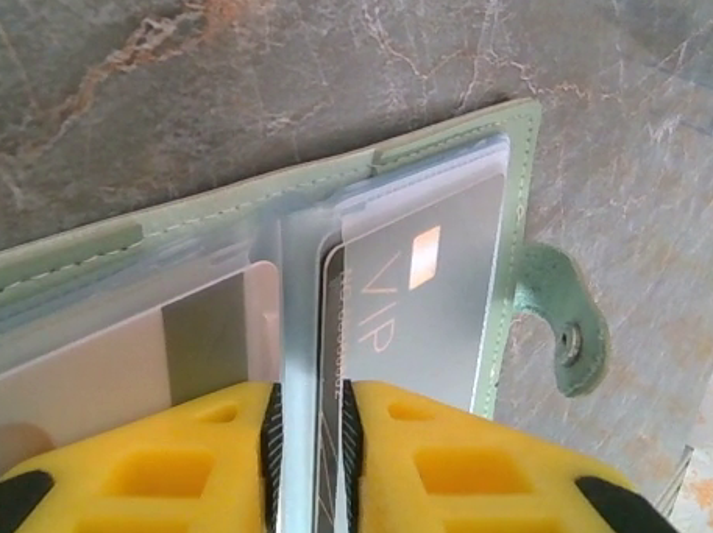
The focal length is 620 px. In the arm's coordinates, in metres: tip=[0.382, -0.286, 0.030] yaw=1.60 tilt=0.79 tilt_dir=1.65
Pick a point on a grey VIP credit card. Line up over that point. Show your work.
Grey VIP credit card: pixel (428, 292)
Going straight down, the gripper lands at: (289, 393)
Offset right in the image ≈ 0.037 m
Offset up in the image ≈ 0.001 m
Image right, in the arm's axes = (cos(yaw), sin(yaw)) = (cos(1.60), sin(1.60)) = (-0.029, 1.000)
Image up, in the arm's axes = (-sin(yaw), cos(yaw)) = (-1.000, -0.029)
Move = offset right × image right + offset up × image up = 0.037 × (-0.029, 1.000) + 0.001 × (-1.000, -0.029) = (-0.002, 0.037) m
Goal = tip + move = (0.382, -0.286) + (-0.002, 0.037) = (0.380, -0.249) m
Length of the move = √((-0.002)² + 0.037²) = 0.037 m
Lined up before moving (within 0.02 m)? 0.037 ≥ 0.02, so no
